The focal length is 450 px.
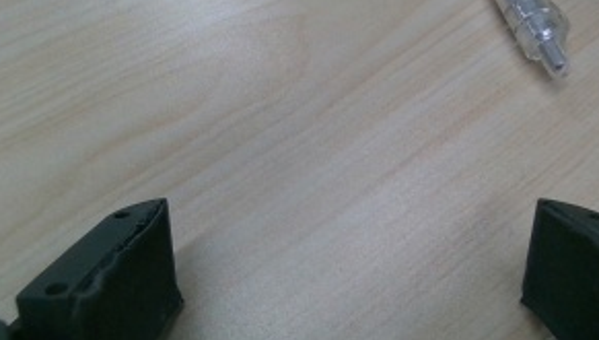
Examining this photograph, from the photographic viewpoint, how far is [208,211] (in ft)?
0.380

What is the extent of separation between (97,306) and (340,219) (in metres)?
0.065

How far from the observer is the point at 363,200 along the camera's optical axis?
117 millimetres

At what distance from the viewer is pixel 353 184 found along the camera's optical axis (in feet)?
0.392

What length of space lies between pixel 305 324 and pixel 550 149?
0.276 feet

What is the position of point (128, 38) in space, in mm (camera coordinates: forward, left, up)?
(149, 56, 43)

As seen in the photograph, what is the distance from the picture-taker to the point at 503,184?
0.119m

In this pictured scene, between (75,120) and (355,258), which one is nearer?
(355,258)

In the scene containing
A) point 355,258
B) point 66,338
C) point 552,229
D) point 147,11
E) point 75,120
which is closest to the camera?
point 66,338

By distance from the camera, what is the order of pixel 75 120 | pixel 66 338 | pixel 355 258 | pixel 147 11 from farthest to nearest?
pixel 147 11 > pixel 75 120 > pixel 355 258 > pixel 66 338

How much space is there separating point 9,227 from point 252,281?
0.065m

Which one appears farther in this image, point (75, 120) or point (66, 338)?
point (75, 120)

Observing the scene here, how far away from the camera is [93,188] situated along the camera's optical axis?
12.0 cm

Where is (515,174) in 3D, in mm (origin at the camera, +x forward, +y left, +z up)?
(121, -59, -1)

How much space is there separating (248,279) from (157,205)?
0.032 meters

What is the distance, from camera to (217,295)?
10.4 cm

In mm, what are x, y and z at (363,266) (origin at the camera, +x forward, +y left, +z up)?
(108, -16, -24)

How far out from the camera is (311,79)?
0.139 m

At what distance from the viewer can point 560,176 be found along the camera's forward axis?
12.0 centimetres

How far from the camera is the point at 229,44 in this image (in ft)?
0.482

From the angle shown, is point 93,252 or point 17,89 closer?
point 93,252

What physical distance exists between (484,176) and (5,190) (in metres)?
0.129

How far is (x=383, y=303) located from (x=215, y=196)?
0.167 ft
